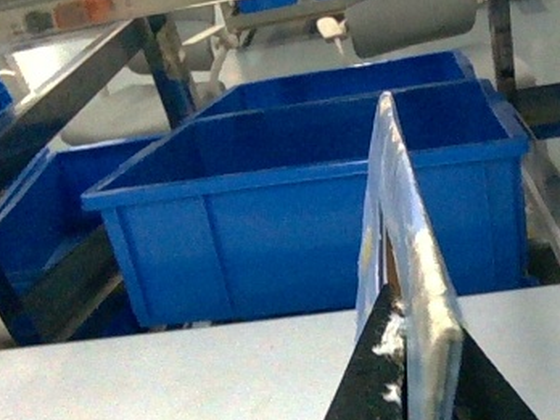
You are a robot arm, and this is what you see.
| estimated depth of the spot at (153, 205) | 70.5 cm |
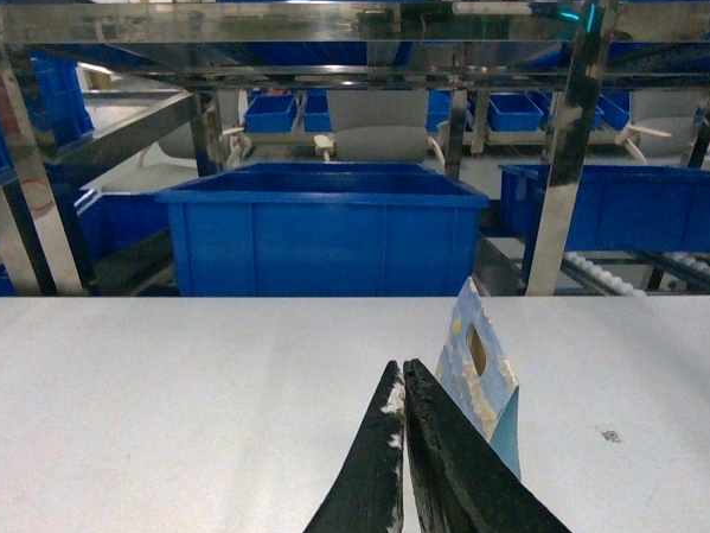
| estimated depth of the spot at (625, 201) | 101.0 cm |
